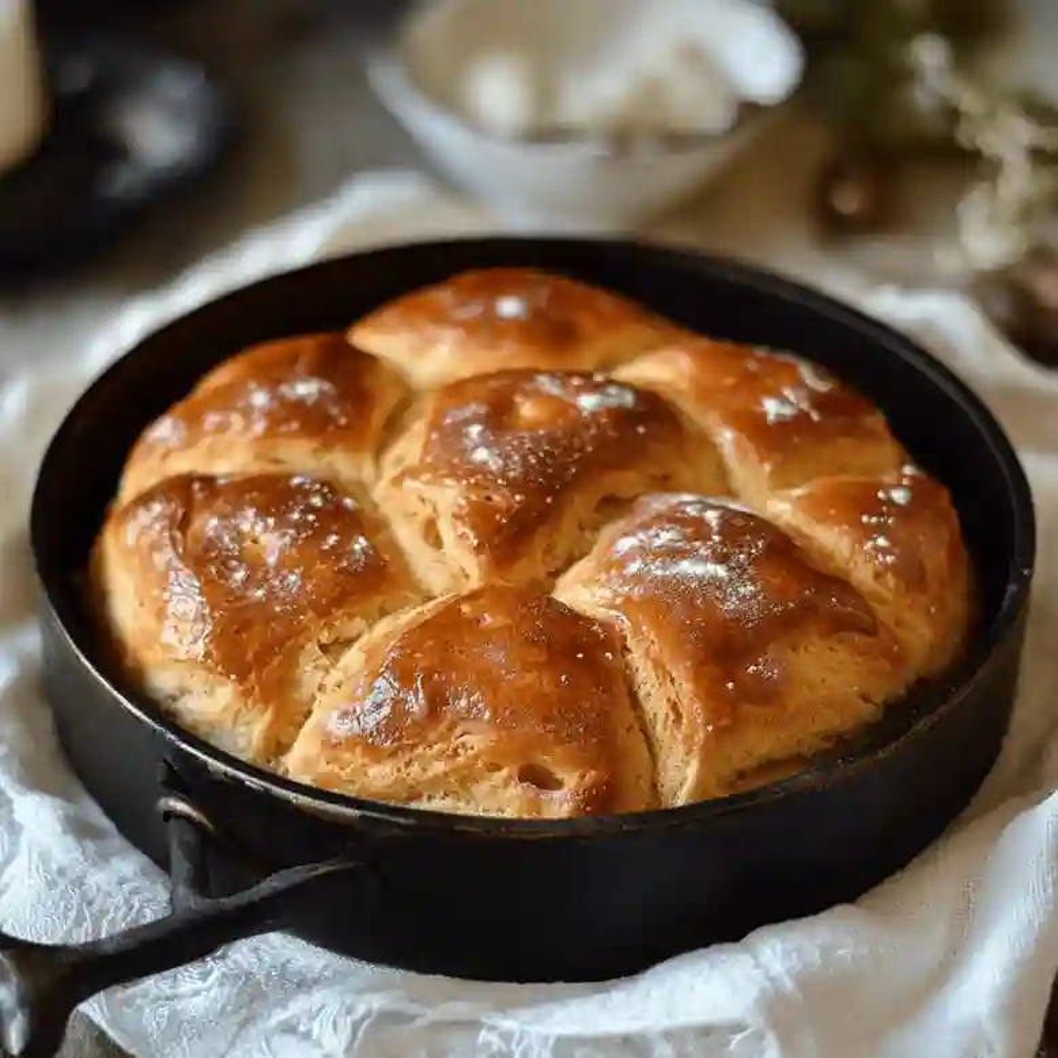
Find the real distance, not the image one, between point (1050, 435) and point (771, 588). Tell me briefly.

They're about 8 inches apart.

nearer the camera? point (1050, 435) or point (771, 588)
Tell me briefly.

Should be point (771, 588).

I want to know how far the brown object on table at (529, 562) is from the camera. Tell me briefly.

I'd say 25 inches.

Determine whether point (322, 717) is located at a distance greater than 10 inches from the camera. (yes/no)

Yes

In three-dimensional space, how far apart are point (322, 717) and the brown object on table at (529, 562)? Tell me briefly.

3 inches or so.

Distance of point (544, 879) from the lens? Tell me briefly.

Close to 22 inches.

